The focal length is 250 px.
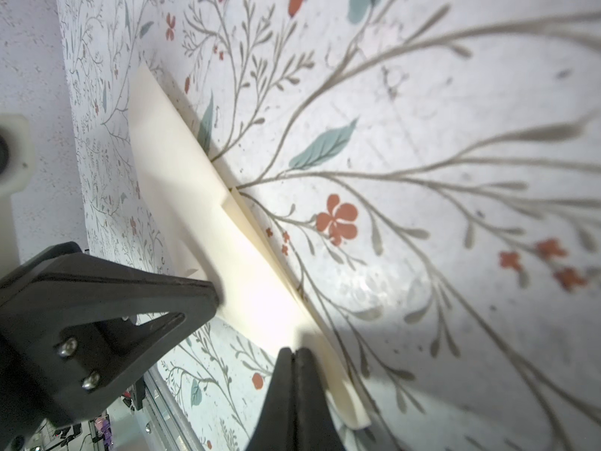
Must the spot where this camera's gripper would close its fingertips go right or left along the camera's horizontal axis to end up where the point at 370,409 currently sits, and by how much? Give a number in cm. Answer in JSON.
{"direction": "right", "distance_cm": 2.4}

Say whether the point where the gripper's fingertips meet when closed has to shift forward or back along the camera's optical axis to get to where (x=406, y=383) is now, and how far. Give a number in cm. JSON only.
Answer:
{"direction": "back", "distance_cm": 2.4}

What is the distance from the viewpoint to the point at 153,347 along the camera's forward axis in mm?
129

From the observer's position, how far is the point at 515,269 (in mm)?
52

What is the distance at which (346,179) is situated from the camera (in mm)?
75

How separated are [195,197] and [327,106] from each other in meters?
0.091

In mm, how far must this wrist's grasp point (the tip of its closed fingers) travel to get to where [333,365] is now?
16

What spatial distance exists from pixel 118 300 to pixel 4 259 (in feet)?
0.231

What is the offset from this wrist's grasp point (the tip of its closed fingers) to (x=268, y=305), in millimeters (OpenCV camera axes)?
(-12, -16, 13)

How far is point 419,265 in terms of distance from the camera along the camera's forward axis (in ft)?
0.211

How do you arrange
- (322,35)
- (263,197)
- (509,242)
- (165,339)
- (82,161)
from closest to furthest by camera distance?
(509,242) → (322,35) → (263,197) → (165,339) → (82,161)

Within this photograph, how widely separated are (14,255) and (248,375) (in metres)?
0.137

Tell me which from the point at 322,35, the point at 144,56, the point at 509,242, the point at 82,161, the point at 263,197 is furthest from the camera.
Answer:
the point at 82,161

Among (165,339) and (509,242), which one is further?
(165,339)

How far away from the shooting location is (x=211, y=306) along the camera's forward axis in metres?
0.132

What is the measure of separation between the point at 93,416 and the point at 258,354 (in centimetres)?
8.6

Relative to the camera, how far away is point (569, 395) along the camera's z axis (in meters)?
0.049

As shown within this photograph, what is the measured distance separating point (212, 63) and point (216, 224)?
2.79 inches

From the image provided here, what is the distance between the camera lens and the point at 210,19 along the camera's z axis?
0.112 meters

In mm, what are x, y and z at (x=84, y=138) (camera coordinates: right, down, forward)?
(-339, -127, 386)

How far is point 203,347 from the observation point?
16.7cm

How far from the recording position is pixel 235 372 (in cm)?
14.0

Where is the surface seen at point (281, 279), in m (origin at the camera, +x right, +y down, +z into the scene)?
(-0.007, 0.020, 0.099)

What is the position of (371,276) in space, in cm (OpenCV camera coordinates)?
(2.1, 1.4, 7.4)

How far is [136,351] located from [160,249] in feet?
0.289

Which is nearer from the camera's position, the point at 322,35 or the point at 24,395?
the point at 322,35

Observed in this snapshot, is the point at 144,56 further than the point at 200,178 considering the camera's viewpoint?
Yes
